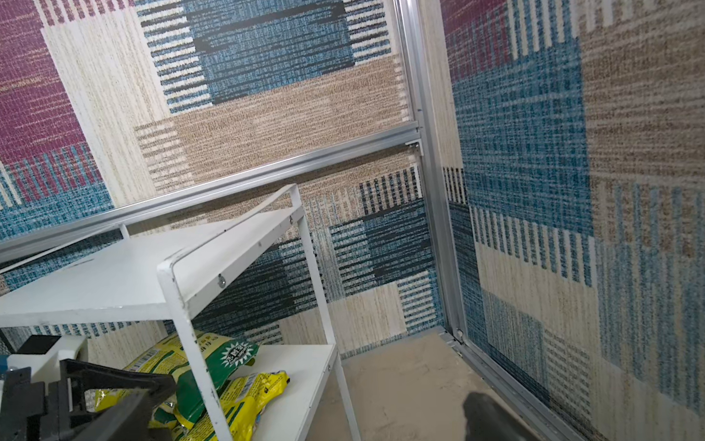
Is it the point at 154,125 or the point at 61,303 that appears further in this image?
the point at 154,125

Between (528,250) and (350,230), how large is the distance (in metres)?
0.298

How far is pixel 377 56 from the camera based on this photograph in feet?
1.982

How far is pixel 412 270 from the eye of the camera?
0.712 m

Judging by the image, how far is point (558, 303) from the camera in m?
0.471

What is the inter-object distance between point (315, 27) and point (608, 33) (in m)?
0.403

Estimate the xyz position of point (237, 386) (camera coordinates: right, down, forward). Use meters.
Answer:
(-0.117, 0.156, 0.314)

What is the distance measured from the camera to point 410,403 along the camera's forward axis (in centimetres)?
54.1

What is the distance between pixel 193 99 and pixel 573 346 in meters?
0.653

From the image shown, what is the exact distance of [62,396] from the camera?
188 mm

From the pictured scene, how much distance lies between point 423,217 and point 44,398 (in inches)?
24.59

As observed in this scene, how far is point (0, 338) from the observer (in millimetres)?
493

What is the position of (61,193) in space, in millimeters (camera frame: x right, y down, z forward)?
(-491, -43, 488)

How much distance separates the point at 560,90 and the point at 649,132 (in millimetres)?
91

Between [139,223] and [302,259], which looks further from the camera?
[302,259]

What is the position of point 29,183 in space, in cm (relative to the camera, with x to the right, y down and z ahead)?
(-53.2, -5.7, 47.0)

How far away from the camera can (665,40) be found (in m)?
0.289

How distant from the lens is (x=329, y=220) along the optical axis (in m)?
0.643

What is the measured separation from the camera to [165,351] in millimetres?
368

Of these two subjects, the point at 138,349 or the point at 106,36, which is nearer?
the point at 106,36

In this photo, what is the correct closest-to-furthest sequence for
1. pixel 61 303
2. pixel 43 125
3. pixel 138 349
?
pixel 61 303, pixel 43 125, pixel 138 349

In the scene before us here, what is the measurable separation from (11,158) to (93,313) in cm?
46.7

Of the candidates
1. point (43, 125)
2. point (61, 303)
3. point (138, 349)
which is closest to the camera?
point (61, 303)
